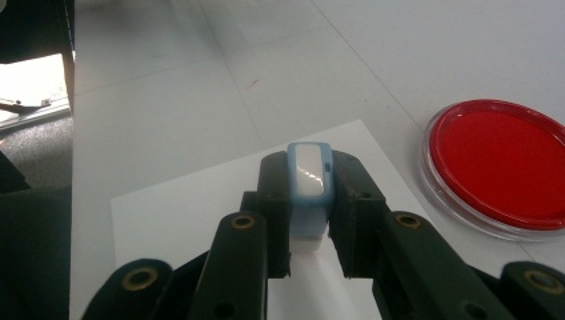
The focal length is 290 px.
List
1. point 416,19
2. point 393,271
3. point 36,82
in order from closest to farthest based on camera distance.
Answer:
point 393,271 < point 416,19 < point 36,82

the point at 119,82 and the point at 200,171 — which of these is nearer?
the point at 200,171

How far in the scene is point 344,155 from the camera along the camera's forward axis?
0.323 feet

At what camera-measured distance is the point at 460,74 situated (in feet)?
0.652

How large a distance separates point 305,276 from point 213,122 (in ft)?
0.350

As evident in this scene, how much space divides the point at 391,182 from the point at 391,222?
0.091m

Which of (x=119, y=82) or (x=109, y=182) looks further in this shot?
(x=119, y=82)

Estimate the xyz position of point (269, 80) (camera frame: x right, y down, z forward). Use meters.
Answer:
(-0.008, -0.055, 0.201)

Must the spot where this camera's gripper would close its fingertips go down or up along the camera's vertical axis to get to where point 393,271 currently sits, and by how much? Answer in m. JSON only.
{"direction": "down", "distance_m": 0.019}

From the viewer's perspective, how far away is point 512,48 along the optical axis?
0.693 ft

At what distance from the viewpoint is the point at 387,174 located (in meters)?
0.158

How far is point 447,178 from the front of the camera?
14.0cm

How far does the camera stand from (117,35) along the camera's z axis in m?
0.236

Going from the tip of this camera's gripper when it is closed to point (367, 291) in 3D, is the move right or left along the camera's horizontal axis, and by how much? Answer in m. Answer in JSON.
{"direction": "right", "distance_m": 0.028}

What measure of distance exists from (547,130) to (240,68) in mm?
186

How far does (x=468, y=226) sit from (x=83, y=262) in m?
0.186

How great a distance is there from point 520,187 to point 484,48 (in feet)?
0.416

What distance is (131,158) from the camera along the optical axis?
6.66 inches

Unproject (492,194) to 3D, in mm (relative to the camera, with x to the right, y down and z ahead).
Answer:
(99, 16, 135)

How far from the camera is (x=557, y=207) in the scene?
0.427 ft

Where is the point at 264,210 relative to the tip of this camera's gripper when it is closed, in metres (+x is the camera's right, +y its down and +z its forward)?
(-0.013, 0.006, -0.038)

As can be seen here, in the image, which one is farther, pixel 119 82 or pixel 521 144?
pixel 119 82

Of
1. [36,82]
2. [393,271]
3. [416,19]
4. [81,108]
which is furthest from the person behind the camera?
[36,82]

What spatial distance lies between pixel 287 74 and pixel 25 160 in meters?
1.125

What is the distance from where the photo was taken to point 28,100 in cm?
108.5

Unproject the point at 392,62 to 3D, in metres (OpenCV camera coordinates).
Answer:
(0.079, -0.070, 0.207)

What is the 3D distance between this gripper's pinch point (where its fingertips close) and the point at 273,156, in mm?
20
